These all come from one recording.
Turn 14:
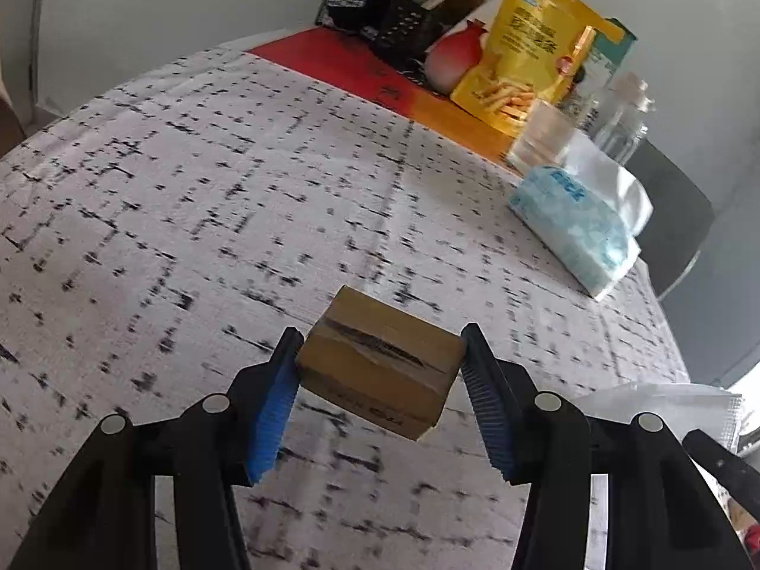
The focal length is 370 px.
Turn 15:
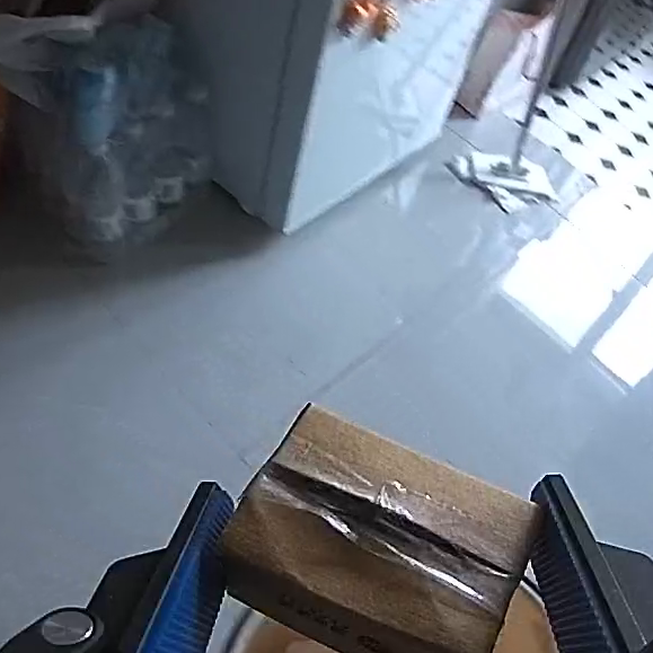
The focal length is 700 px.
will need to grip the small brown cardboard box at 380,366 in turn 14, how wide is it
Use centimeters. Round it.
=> That'd be about 4 cm.
